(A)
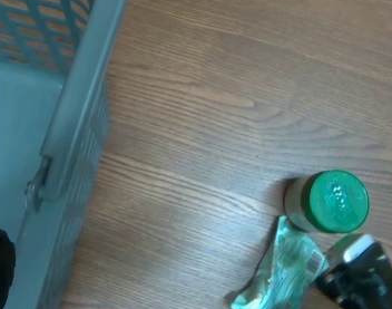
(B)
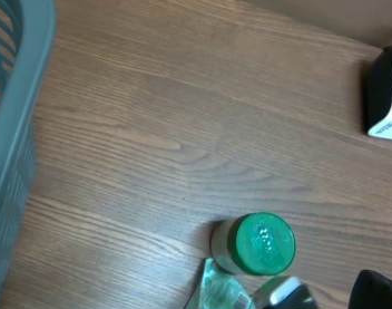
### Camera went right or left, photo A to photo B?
right

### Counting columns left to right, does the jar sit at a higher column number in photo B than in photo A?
no

